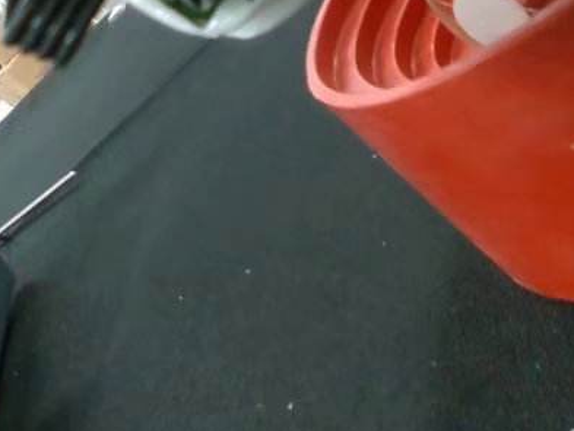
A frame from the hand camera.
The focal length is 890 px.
What's the straight distance from the surface at (539,279) over to the surface at (395,424) (centimeters)?
About 3.7 cm
Which one's nearer, the surface at (395,424) or the surface at (251,368)?
The surface at (395,424)
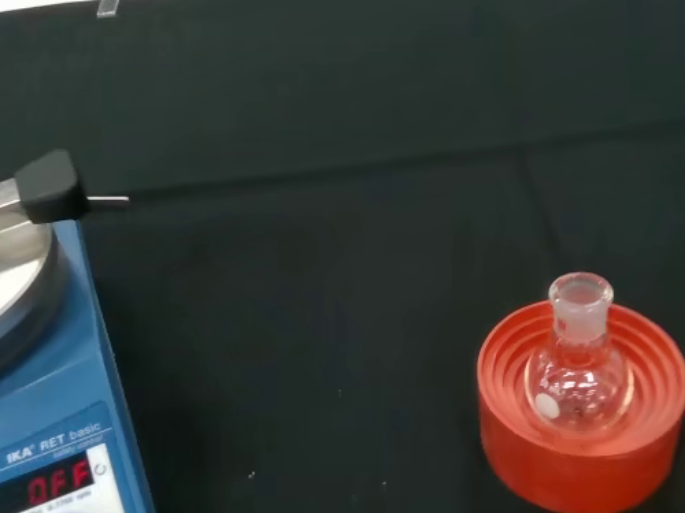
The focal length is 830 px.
What's the straight distance from the surface at (122,71) over to the surface at (424,14) (centimeters)?
About 27.3 cm
Which one's nearer, the surface at (540,285) or the surface at (188,136)?
The surface at (540,285)
